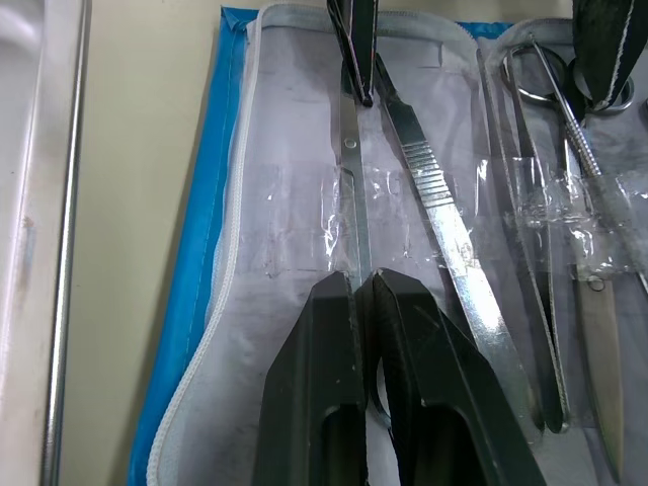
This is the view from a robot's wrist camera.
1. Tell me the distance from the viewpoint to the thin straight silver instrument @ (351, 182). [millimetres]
114
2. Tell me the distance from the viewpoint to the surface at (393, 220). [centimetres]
11
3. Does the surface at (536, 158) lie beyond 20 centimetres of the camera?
no
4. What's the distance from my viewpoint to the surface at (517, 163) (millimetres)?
116
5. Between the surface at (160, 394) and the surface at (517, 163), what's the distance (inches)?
4
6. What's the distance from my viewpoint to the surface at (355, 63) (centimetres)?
12
